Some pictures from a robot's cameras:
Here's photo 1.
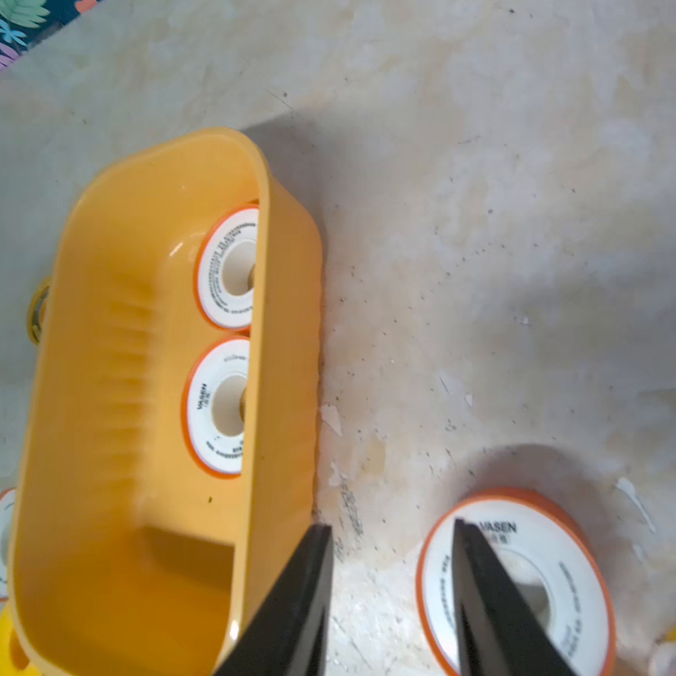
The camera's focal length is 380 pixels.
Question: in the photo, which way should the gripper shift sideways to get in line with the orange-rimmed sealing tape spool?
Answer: Right

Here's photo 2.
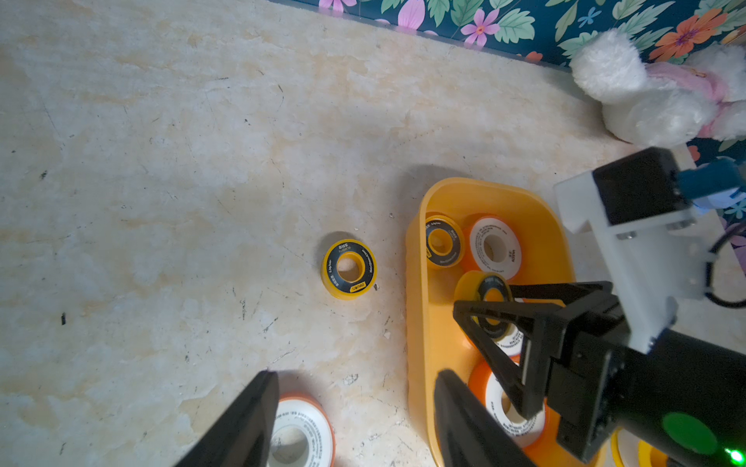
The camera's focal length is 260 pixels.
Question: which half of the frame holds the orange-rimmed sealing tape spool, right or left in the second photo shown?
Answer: Right

